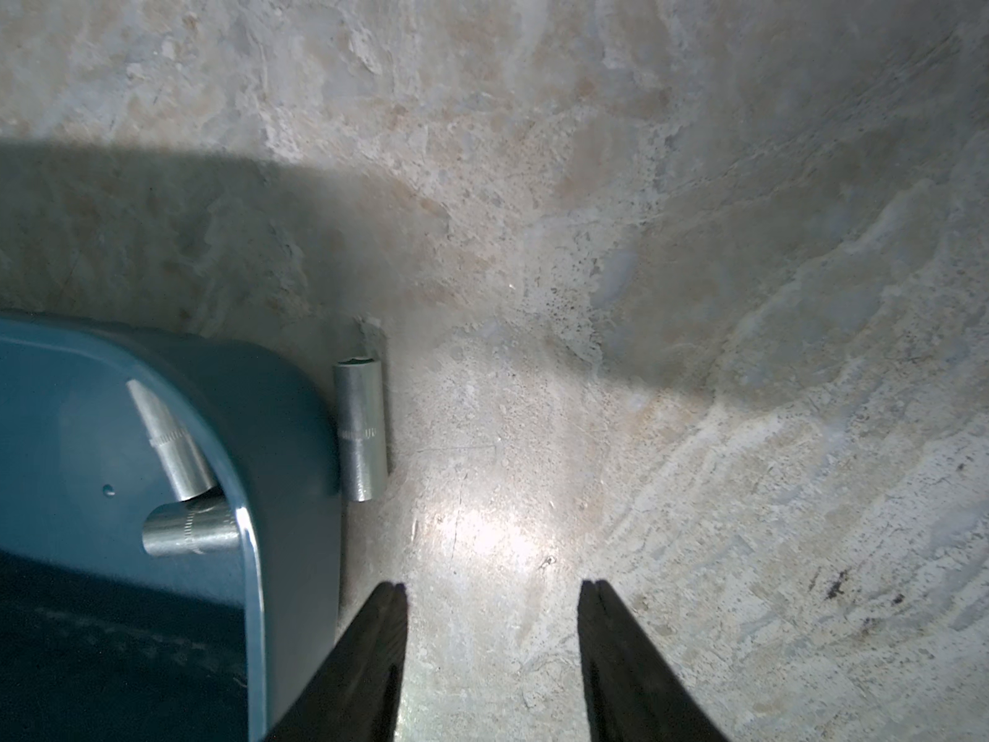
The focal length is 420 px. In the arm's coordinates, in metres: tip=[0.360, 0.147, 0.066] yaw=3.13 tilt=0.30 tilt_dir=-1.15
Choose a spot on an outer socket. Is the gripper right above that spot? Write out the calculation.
Outer socket: at (360, 436)
Going straight down, the gripper lands at: (505, 481)
Gap right in the image ≈ -0.048 m
Gap up in the image ≈ 0.018 m
Image right, in the arm's axes = (cos(yaw), sin(yaw)) = (cos(3.13), sin(3.13)) = (-1.000, 0.012)
Image up, in the arm's axes = (-sin(yaw), cos(yaw)) = (-0.012, -1.000)
Move = gap right * image right + gap up * image up = -0.048 * (-1.000, 0.012) + 0.018 * (-0.012, -1.000) = (0.048, -0.019) m
Target = tip + move = (0.360, 0.147) + (0.048, -0.019) = (0.408, 0.128) m
Length of the move = sqrt(0.048^2 + (-0.019)^2) = 0.052 m
Lined up (within 0.02 m)? 0.052 >= 0.02, so no
